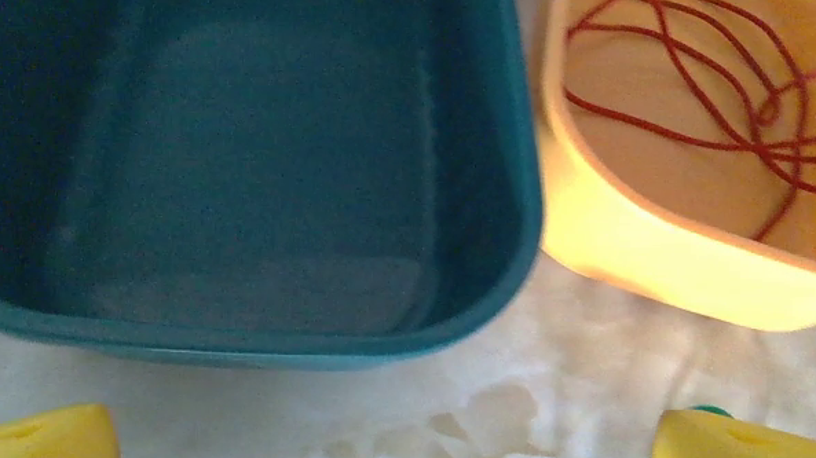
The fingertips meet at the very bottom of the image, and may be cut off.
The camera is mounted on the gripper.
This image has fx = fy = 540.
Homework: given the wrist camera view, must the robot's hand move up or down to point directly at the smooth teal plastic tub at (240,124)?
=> up
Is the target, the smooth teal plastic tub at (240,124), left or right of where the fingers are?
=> left
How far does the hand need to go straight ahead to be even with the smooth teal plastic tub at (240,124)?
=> 150 millimeters
